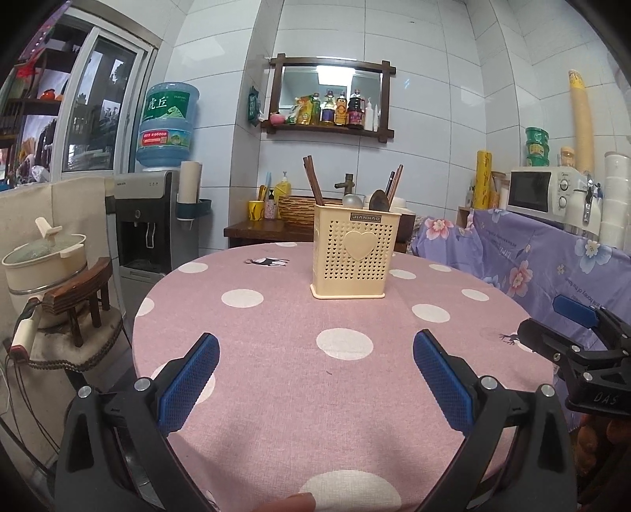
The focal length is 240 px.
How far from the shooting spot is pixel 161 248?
82.6cm

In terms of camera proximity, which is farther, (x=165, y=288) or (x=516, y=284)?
(x=516, y=284)

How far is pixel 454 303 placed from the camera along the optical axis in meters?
0.423

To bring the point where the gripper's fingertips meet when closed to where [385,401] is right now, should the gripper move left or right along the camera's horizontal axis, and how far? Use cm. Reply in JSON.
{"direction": "right", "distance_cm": 6.6}

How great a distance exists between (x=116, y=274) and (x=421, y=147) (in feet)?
5.901

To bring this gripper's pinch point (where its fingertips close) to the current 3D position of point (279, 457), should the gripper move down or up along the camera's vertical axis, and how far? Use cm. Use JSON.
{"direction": "down", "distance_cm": 10.7}

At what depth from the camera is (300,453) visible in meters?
0.140

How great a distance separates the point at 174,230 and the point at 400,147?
1.291 meters

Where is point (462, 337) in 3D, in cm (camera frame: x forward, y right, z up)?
(30.2, 21.8, -10.9)

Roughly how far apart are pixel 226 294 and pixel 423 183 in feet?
4.460

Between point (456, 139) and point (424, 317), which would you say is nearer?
point (424, 317)

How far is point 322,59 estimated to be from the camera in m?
1.085

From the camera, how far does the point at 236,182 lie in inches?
42.56

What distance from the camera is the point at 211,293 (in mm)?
389

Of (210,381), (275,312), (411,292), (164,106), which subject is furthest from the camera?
(164,106)

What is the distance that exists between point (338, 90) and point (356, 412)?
5.164 ft

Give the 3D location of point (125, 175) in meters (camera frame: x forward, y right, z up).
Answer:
(0.722, -0.792, 0.369)

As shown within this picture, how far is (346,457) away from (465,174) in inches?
65.34

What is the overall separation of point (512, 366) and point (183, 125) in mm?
1234

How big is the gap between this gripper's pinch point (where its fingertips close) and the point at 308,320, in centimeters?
21.3

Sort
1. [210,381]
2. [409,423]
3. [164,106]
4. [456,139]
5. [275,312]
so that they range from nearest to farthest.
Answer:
[409,423] < [210,381] < [275,312] < [164,106] < [456,139]

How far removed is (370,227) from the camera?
38.2 cm

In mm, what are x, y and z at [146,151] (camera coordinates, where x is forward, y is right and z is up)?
(734, -696, 465)

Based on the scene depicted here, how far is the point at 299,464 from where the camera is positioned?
12.9 centimetres

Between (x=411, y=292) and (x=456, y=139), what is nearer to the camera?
(x=411, y=292)

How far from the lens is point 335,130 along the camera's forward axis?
47.98 inches

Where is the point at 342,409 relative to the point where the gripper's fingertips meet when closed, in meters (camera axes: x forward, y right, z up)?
(0.057, 0.023, -0.094)
